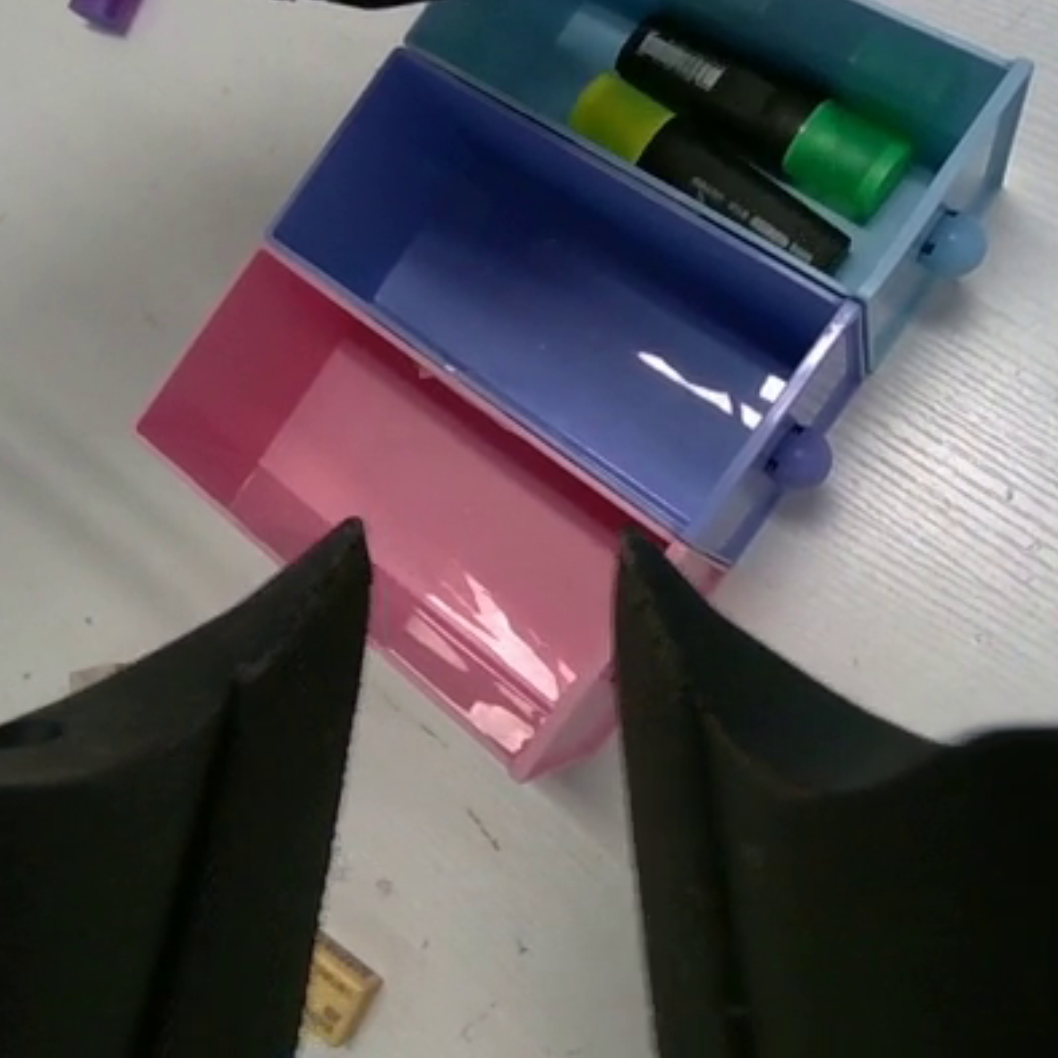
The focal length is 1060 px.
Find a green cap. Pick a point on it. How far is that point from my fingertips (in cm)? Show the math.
Where the fingertips would meet: at (490, 546), depth ~ 14.9 cm
Green cap: at (841, 159), depth ~ 33.0 cm
Ahead = object depth - fingertip depth = 33.0 - 14.9 = 18.1 cm
Right of the fingertips ~ 10.3 cm
Down from the fingertips ~ -10.1 cm
Distance = sqrt(ahead**2 + right**2 + down**2) = sqrt(18.1**2 + 10.3**2 + (-10.1)**2) = 23.1 cm
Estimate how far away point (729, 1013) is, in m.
0.069
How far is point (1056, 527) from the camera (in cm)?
30.6
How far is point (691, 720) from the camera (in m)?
0.081
